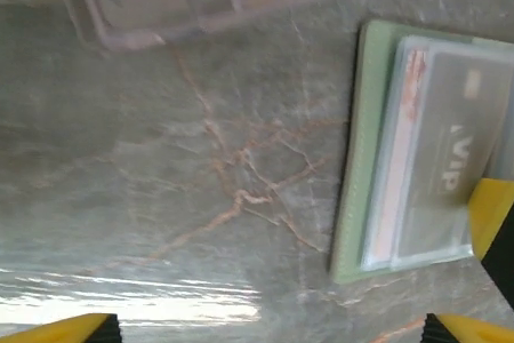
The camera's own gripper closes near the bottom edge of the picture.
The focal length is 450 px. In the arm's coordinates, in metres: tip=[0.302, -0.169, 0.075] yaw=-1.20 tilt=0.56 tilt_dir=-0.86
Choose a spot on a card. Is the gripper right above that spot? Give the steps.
Card: at (452, 150)
Spot straight below the gripper: (171, 227)
Error right in the image ~ 0.127 m
Error up in the image ~ 0.011 m
Image right, in the arm's axes = (cos(yaw), sin(yaw)) = (cos(-1.20), sin(-1.20)) = (0.362, -0.932)
Image up, in the arm's axes = (-sin(yaw), cos(yaw)) = (0.932, 0.362)
Move = error right * image right + error up * image up = 0.127 * (0.362, -0.932) + 0.011 * (0.932, 0.362) = (0.056, -0.114) m
New position = tip + move = (0.302, -0.169) + (0.056, -0.114) = (0.358, -0.283) m
Length of the move = sqrt(0.056**2 + (-0.114)**2) = 0.127 m
Lined up (within 0.02 m)? 0.127 >= 0.02, so no
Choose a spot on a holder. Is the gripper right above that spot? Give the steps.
Holder: at (351, 178)
Spot straight below the gripper: (171, 227)
Error right in the image ~ 0.072 m
Error up in the image ~ 0.006 m
Image right, in the arm's axes = (cos(yaw), sin(yaw)) = (cos(-1.20), sin(-1.20)) = (0.362, -0.932)
Image up, in the arm's axes = (-sin(yaw), cos(yaw)) = (0.932, 0.362)
Move = error right * image right + error up * image up = 0.072 * (0.362, -0.932) + 0.006 * (0.932, 0.362) = (0.032, -0.065) m
New position = tip + move = (0.302, -0.169) + (0.032, -0.065) = (0.334, -0.234) m
Length of the move = sqrt(0.032**2 + (-0.065)**2) = 0.072 m
Lined up (within 0.02 m)? 0.072 >= 0.02, so no
